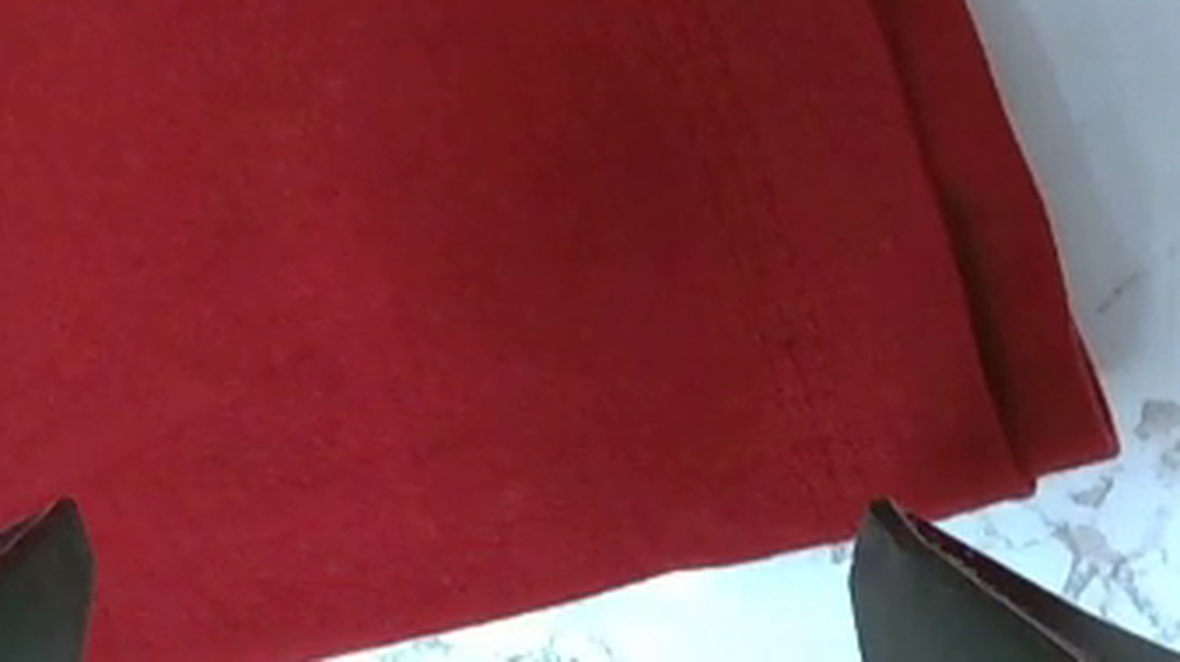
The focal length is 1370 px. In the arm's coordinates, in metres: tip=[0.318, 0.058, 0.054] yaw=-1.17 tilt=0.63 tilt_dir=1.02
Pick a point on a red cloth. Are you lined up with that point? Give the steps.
Red cloth: pixel (274, 36)
Where the gripper would land if lowered straight down: (581, 416)
Error right in the image ≈ -0.045 m
Error up in the image ≈ 0.047 m
Image right, in the arm's axes = (cos(yaw), sin(yaw)) = (cos(-1.17), sin(-1.17)) = (0.390, -0.921)
Image up, in the arm's axes = (-sin(yaw), cos(yaw)) = (0.921, 0.390)
Move = error right × image right + error up × image up = -0.045 × (0.390, -0.921) + 0.047 × (0.921, 0.390) = (0.026, 0.060) m
New position = tip + move = (0.318, 0.058) + (0.026, 0.060) = (0.344, 0.118) m
Length of the move = √(0.026² + 0.060²) = 0.065 m
Lined up (within 0.02 m)? 0.065 ≥ 0.02, so no
